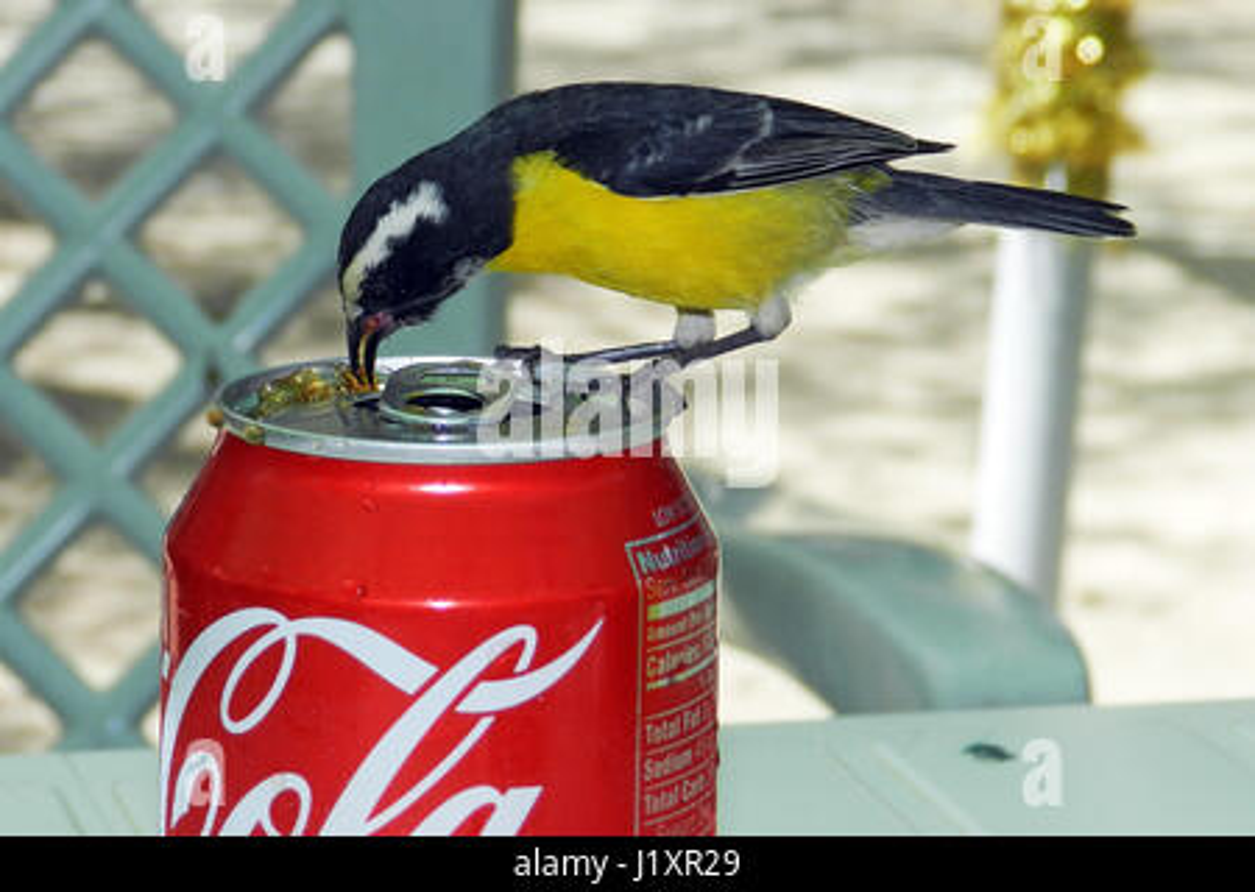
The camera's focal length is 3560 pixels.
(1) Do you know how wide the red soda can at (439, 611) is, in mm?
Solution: Roughly 64 mm.
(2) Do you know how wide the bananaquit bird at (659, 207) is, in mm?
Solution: Roughly 35 mm.
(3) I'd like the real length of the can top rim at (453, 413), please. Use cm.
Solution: Estimated 5.5 cm.
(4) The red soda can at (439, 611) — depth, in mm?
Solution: It's about 410 mm away.
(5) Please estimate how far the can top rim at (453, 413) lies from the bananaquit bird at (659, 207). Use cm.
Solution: I get 4.4 cm.
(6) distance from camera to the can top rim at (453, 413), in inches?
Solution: 16.6 in from the camera.
